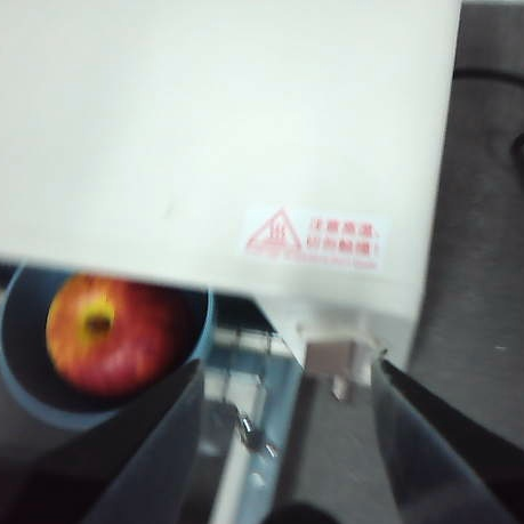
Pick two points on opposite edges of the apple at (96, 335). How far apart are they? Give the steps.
Real size ≈ 6.9 cm
Edge pixels: (46, 325), (181, 352)
Size in pixels = sqrt((181 - 46)^2 + (352 - 325)^2) = 138 px
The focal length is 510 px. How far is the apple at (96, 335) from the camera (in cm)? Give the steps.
Depth = focal length * real size / size in pixels = 510 * 6.9 / 138 = 25.5 cm
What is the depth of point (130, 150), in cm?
21.0
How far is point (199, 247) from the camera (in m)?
0.191
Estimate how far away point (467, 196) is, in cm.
40.6
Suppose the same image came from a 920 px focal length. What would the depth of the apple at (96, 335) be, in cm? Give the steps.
Depth = focal length * real size / size in pixels = 920 * 6.9 / 138 = 46.0 cm
